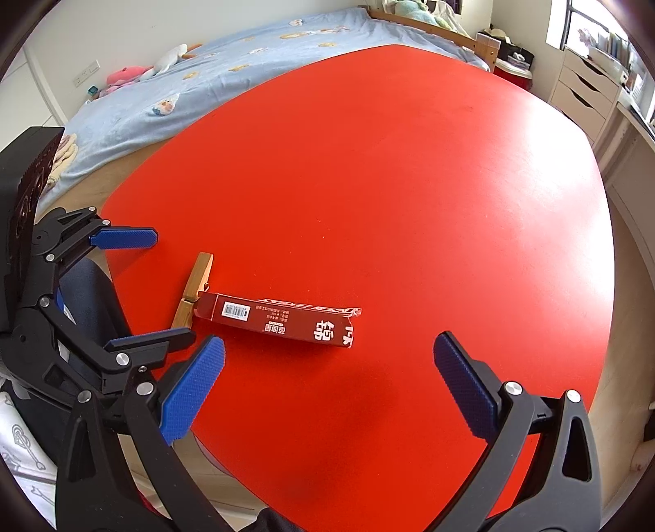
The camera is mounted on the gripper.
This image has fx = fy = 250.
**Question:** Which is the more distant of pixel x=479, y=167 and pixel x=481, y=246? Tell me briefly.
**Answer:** Of pixel x=479, y=167 and pixel x=481, y=246, the one farther from the camera is pixel x=479, y=167.

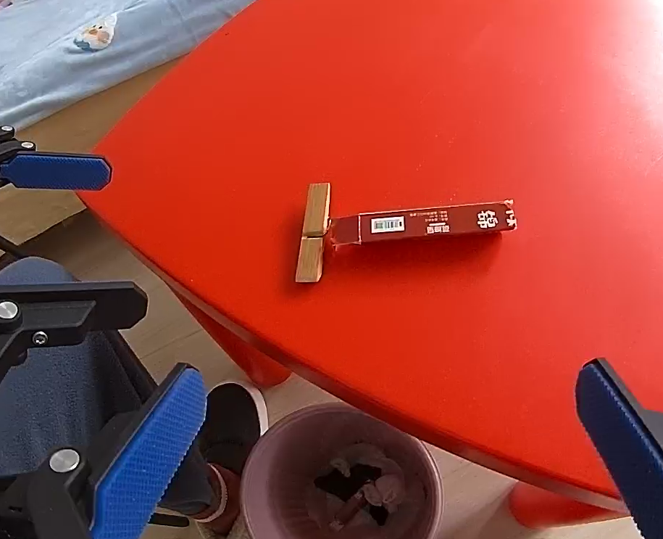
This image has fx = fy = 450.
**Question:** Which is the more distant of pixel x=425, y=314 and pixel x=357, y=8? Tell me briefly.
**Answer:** Of pixel x=425, y=314 and pixel x=357, y=8, the one farther from the camera is pixel x=357, y=8.

